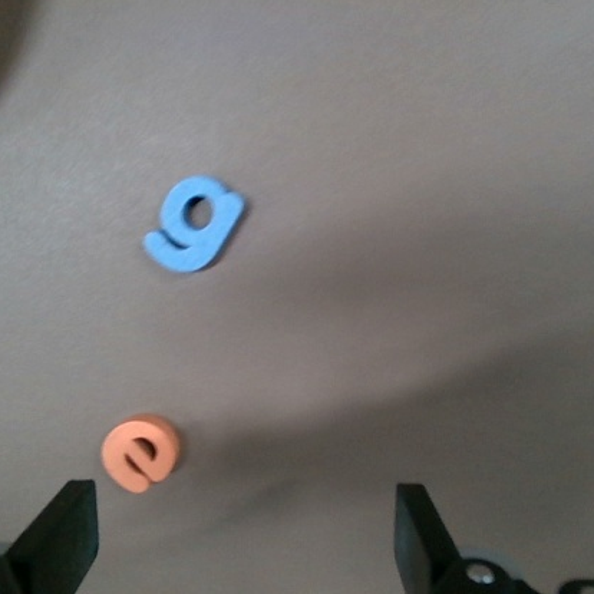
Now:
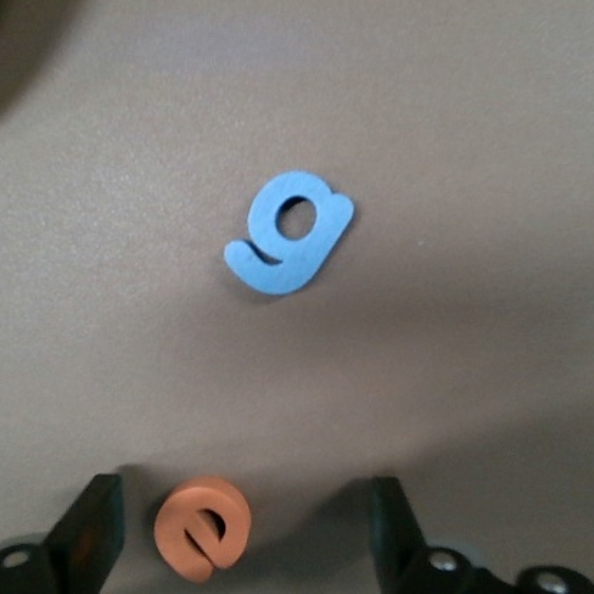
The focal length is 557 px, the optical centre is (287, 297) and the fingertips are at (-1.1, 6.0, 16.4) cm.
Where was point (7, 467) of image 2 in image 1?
out of view
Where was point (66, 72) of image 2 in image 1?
[15, 97]
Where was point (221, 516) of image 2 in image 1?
[153, 442]
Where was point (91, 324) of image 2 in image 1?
[45, 299]
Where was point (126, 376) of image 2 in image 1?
[75, 339]
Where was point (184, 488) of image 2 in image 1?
[124, 422]
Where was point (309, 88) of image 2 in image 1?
[213, 104]
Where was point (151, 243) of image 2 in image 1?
[89, 234]
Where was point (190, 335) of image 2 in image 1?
[122, 305]
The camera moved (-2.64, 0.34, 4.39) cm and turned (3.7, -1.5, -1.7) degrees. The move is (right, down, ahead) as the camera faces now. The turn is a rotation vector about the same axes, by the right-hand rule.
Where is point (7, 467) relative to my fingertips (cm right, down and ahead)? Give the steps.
Same point in image 1: out of view, so can't triangulate
Depth: about 15.9 cm
Right of the camera = (x - centre x) * depth / focal length = (7 - 287) * 15.9 / 557 = -8.0 cm
Down from the camera = (y - centre y) * depth / focal length = (467 - 297) * 15.9 / 557 = 4.9 cm
From the fingertips = (right, down, depth) - fingertips = (-8.0, 4.9, 15.9) - (-1.1, 6.0, 16.4) = (-6.9, -1.1, -0.5) cm
Would the fingertips close on that exact spot? no
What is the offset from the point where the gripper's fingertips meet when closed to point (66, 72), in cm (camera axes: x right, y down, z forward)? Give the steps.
Same point in image 1: (15, 97)
Lens distortion: small
Without the rotation = (15, 97) rotated by (-3.7, 1.5, 1.7) degrees = (44, 131)
Disparity in y = 131 - 72 = 59 px
Pixels from centre = 131 - 297 = -166 px
Depth = (focal length * move down - pixels from centre * move ahead) / disparity = (557 * 0.34 - (-166) * 4.39) / 59 = (189.38 - (-728.74)) / 59 = 918.12 / 59 = 15.6 cm
Right of the camera = (x - centre x) * depth / focal length = (66 - 287) * 15.6 / 557 = -6.2 cm
Down from the camera = (y - centre y) * depth / focal length = (72 - 297) * 15.6 / 557 = -6.3 cm
From the fingertips = (right, down, depth) - fingertips = (-6.2, -6.3, 15.6) - (-1.1, 6.0, 16.4) = (-5.1, -12.3, -0.8) cm
Would the fingertips close on that exact spot? no
